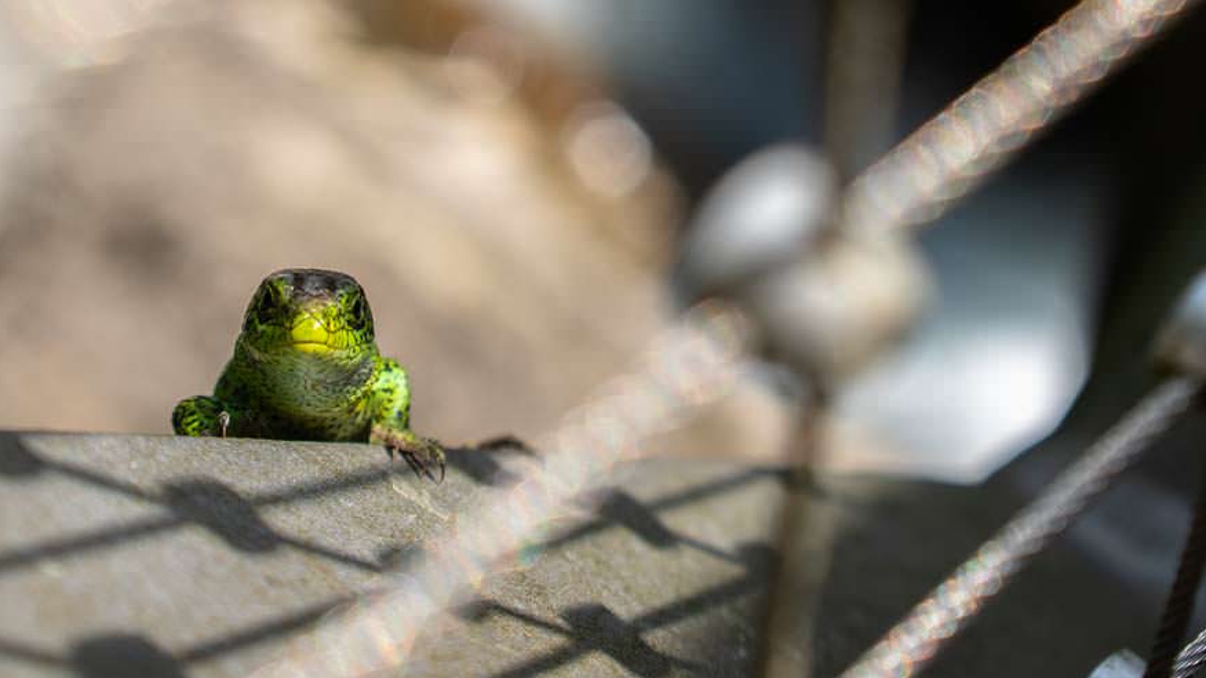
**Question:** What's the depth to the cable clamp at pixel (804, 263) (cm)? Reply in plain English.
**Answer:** The cable clamp at pixel (804, 263) sits 14.3 cm from the camera.

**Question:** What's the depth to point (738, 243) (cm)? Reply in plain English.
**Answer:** Point (738, 243) sits 14.1 cm from the camera.

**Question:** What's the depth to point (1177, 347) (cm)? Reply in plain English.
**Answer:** Point (1177, 347) sits 17.6 cm from the camera.

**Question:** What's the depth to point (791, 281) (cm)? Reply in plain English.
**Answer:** Point (791, 281) sits 14.3 cm from the camera.

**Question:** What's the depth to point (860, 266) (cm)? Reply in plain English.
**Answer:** Point (860, 266) sits 14.4 cm from the camera.

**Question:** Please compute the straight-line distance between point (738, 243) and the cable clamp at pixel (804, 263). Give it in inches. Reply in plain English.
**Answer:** A string stretched from point (738, 243) to the cable clamp at pixel (804, 263) would measure 0.2 in.

